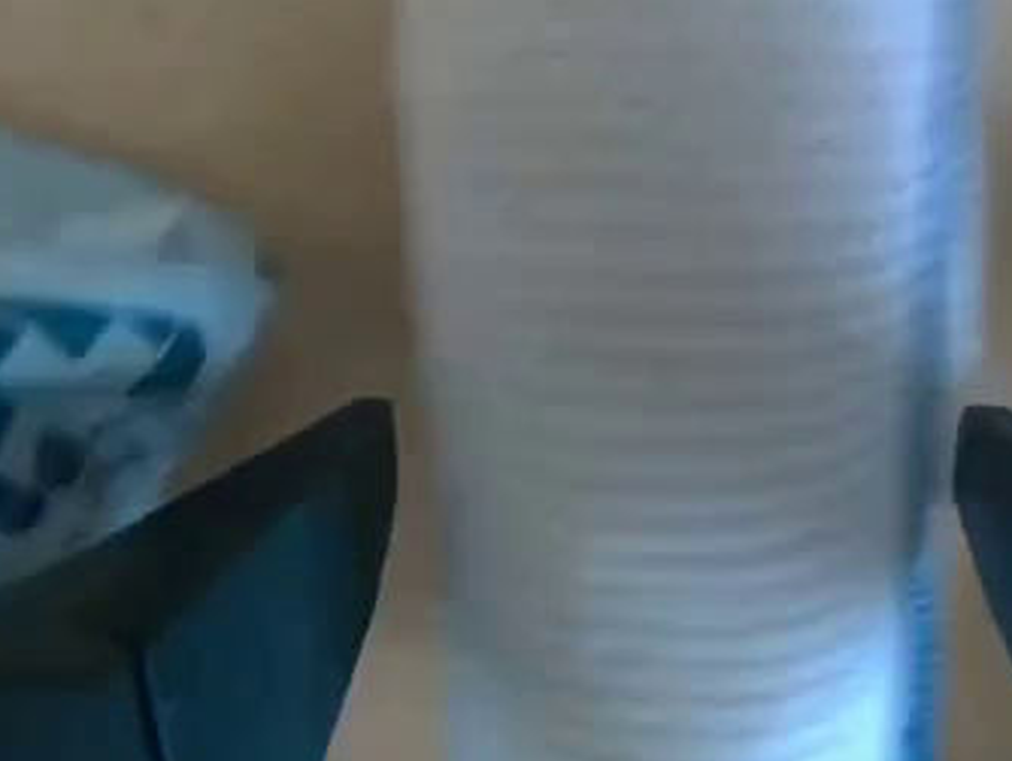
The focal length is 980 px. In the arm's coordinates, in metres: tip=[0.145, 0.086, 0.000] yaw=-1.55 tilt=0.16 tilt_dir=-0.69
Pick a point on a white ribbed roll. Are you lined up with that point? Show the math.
White ribbed roll: pixel (683, 274)
Going straight down, the gripper lands at: (685, 439)
Offset right in the picture ≈ -0.004 m
Offset up in the picture ≈ 0.022 m
Picture right, in the arm's axes = (cos(yaw), sin(yaw)) = (cos(-1.55), sin(-1.55)) = (0.021, -1.000)
Picture up, in the arm's axes = (-sin(yaw), cos(yaw)) = (1.000, 0.021)
Move = offset right × picture right + offset up × picture up = -0.004 × (0.021, -1.000) + 0.022 × (1.000, 0.021) = (0.022, 0.004) m
Goal = tip + move = (0.145, 0.086) + (0.022, 0.004) = (0.167, 0.090) m
Length of the move = √(0.022² + 0.004²) = 0.022 m
Lined up (within 0.02 m)? 0.022 ≥ 0.02, so no
